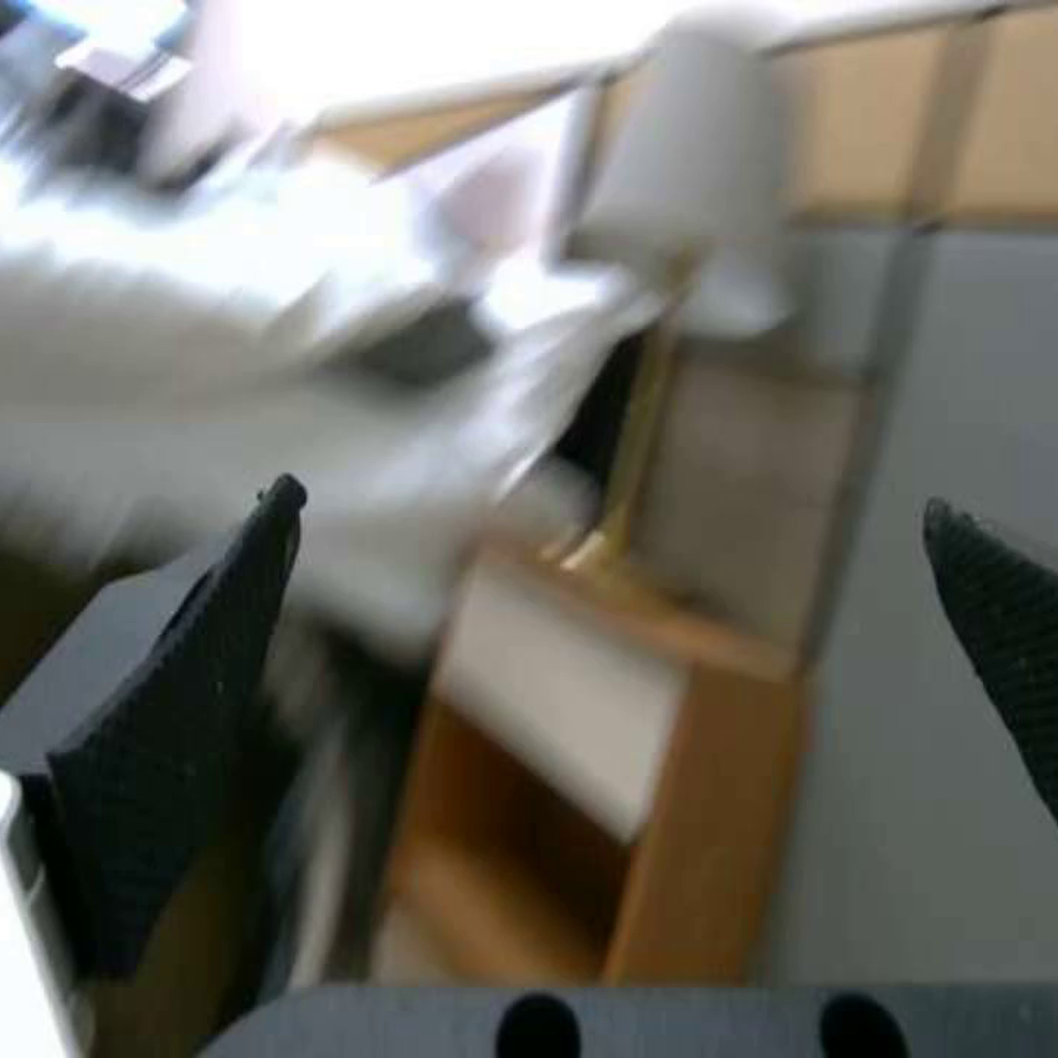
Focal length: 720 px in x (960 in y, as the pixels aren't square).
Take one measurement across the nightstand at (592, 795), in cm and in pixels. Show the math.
Real span ≈ 52.1 cm
Opposite edges: (414, 756), (783, 837)
Apparent span = √((783 − 414)² + (837 − 756)²) = 378 px
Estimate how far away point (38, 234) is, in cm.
62.8
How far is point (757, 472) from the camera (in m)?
1.085
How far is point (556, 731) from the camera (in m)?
0.861
